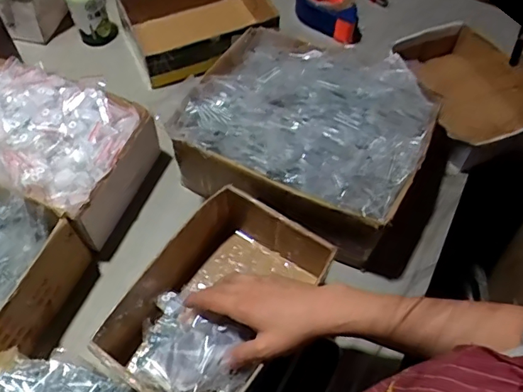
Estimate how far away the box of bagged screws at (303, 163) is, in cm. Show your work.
Edges: (169, 96), (427, 149)
Physical span ~ 36.9 cm
Apparent span = sqrt((427 - 169)**2 + (149 - 96)**2) = 263 px
Focal length ~ 500 px
Depth = focal length * physical span / apparent span = 500 * 36.9 / 263 = 70.2 cm
